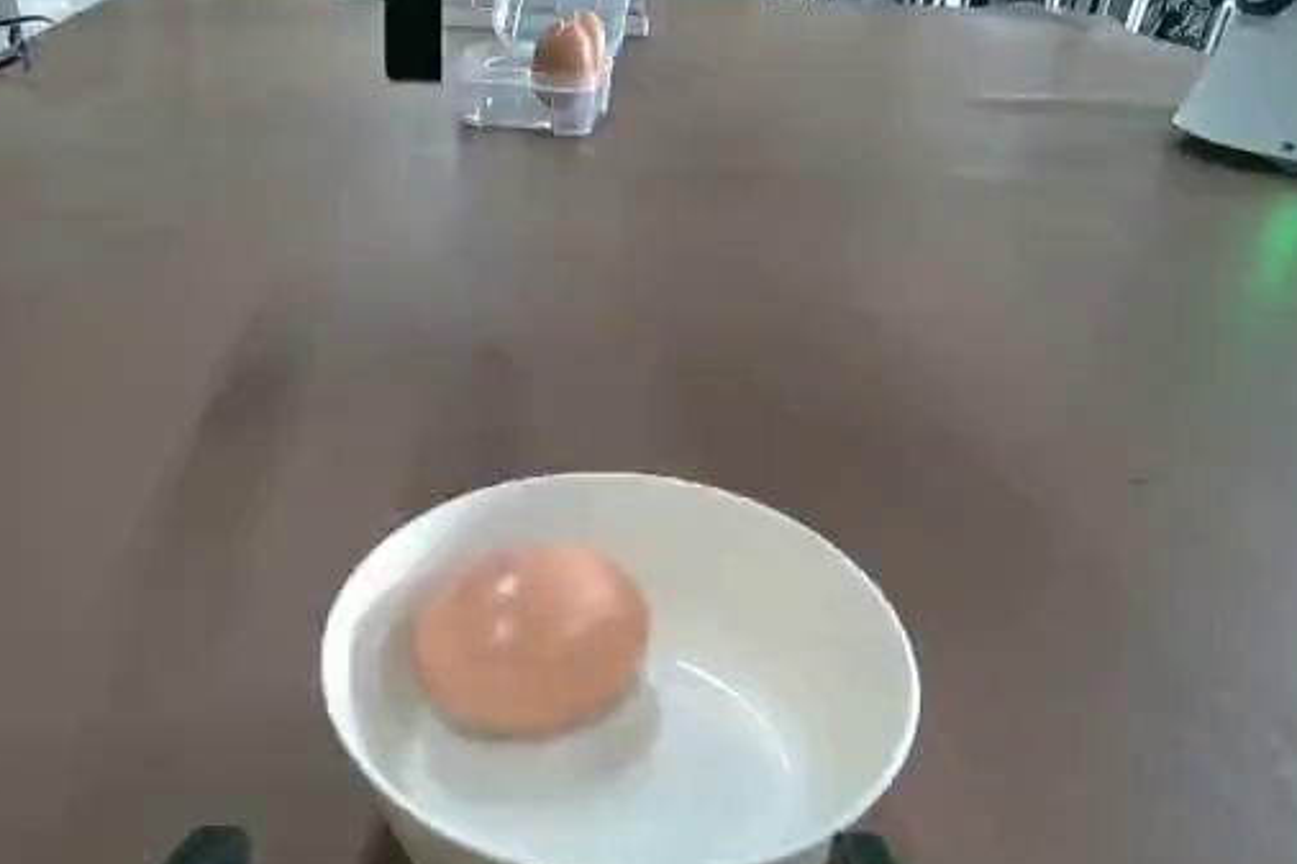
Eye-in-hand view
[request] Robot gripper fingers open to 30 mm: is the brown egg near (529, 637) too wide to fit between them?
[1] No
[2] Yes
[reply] 2
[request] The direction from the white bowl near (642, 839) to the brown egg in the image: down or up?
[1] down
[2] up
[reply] 2
